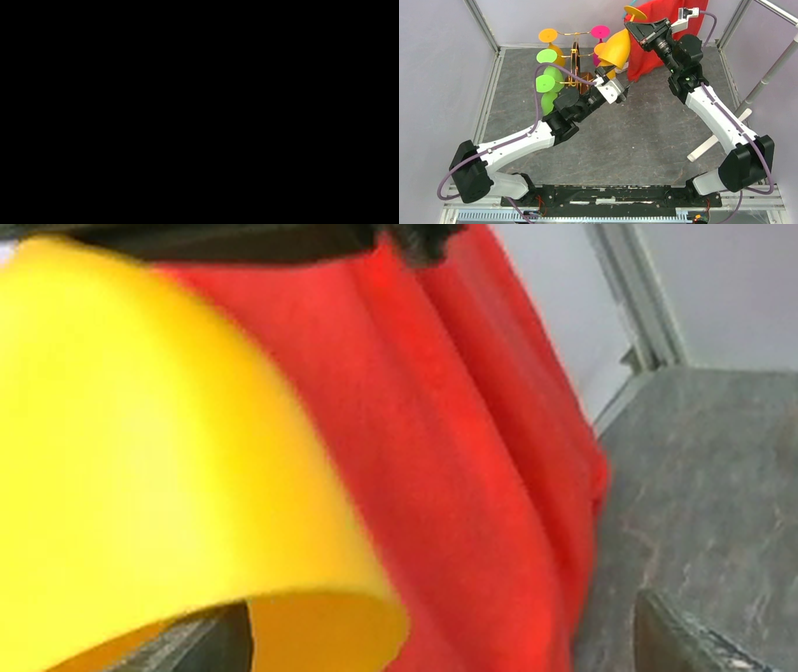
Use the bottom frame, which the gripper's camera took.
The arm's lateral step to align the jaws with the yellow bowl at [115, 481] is 5.0 cm to the left.
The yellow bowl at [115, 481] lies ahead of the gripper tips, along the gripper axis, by 1.2 cm.
